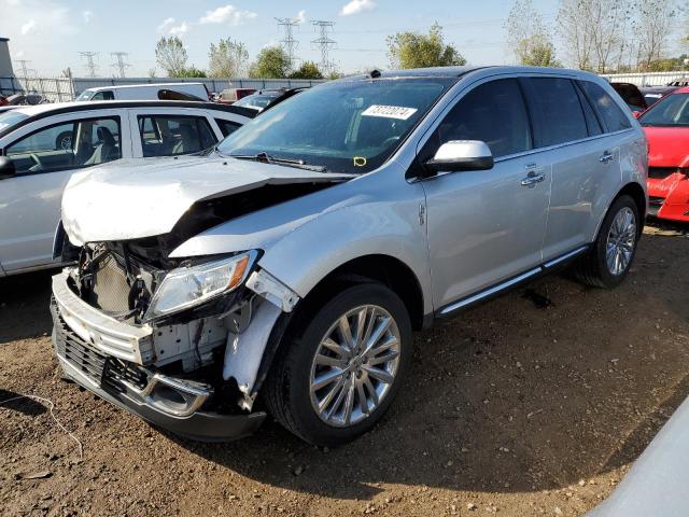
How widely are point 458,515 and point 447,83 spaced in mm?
2336

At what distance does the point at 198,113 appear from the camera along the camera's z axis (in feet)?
18.3

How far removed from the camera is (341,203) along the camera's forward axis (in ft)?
8.07

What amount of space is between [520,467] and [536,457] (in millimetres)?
127

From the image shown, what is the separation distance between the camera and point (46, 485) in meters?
2.46

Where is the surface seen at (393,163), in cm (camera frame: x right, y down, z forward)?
(25, -49, 274)

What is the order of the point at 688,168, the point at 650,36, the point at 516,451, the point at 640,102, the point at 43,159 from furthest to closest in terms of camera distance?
the point at 650,36 → the point at 640,102 → the point at 688,168 → the point at 43,159 → the point at 516,451

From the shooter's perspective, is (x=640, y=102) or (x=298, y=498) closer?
(x=298, y=498)

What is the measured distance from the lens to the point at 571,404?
3.01 m

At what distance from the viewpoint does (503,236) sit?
3.28 meters

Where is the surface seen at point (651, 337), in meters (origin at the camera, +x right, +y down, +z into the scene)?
(2.22, 0.57, 3.83)

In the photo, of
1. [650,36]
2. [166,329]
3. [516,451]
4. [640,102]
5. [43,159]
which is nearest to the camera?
[166,329]

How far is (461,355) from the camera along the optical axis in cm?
354

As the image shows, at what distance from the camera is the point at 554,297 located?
14.8ft

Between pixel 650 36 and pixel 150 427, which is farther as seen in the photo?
pixel 650 36

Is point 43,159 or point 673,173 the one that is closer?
point 43,159

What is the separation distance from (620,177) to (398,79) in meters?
2.15

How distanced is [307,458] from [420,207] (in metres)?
1.39

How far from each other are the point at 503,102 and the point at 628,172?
5.53 feet

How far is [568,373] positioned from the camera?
10.9 ft

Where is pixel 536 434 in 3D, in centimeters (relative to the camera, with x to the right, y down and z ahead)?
(100, 92, 275)

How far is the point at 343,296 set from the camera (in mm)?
2408

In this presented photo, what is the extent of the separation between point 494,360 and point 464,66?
6.42 feet
